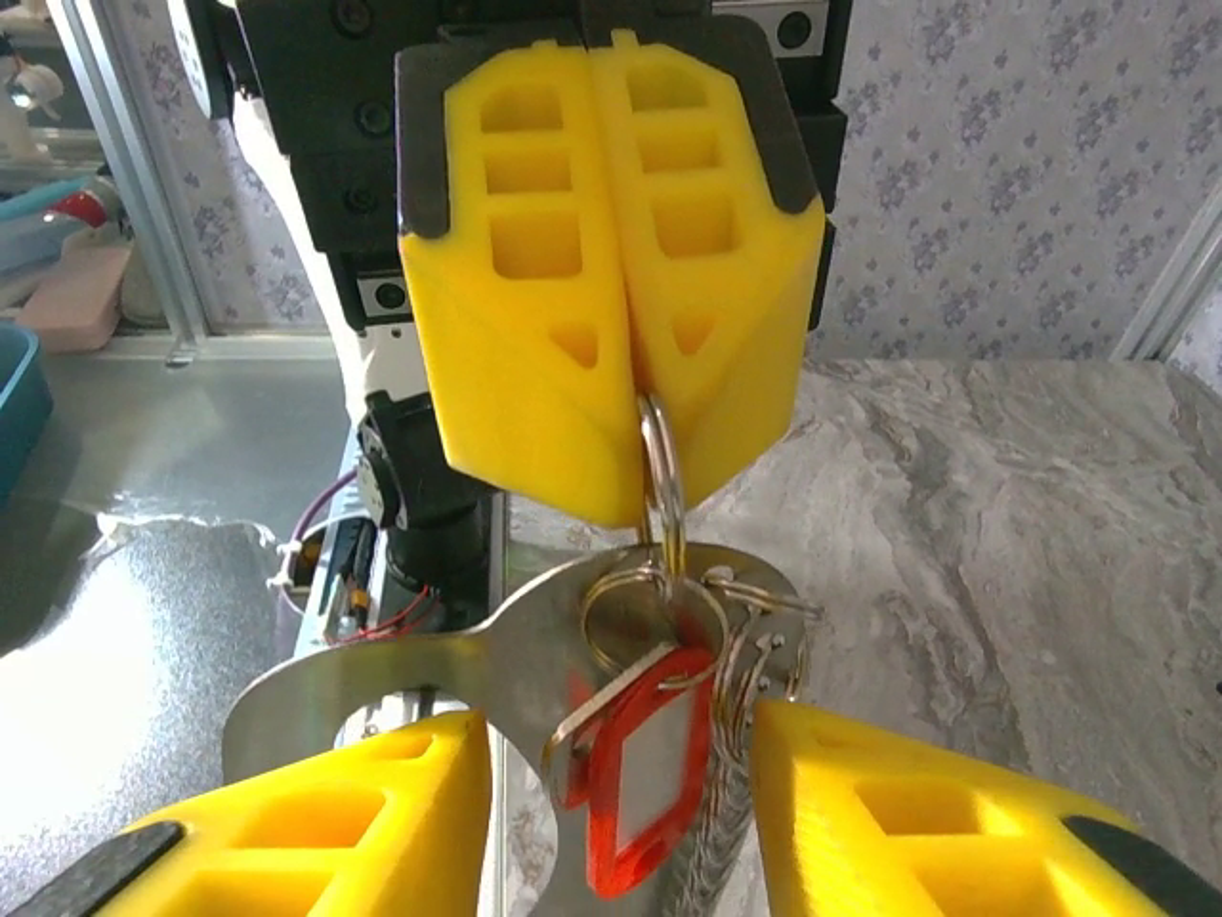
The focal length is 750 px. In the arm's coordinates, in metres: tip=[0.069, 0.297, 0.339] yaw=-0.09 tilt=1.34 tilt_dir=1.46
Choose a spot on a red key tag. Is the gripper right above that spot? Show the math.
Red key tag: at (652, 744)
Where the gripper would land: (622, 741)
Offset right in the image ≈ 0.004 m
Offset up in the image ≈ 0.000 m
Image right, in the arm's axes = (cos(yaw), sin(yaw)) = (cos(-0.09), sin(-0.09)) = (0.996, -0.090)
Image up, in the arm's axes = (-sin(yaw), cos(yaw)) = (0.090, 0.996)
Move = offset right * image right + offset up * image up = 0.004 * (0.996, -0.090) + 0.000 * (0.090, 0.996) = (0.004, 0.000) m
New position = tip + move = (0.069, 0.297) + (0.004, 0.000) = (0.073, 0.297) m
Distance to move = sqrt(0.004^2 + 0.000^2) = 0.004 m
Lined up (within 0.02 m)? 0.004 < 0.02, so yes
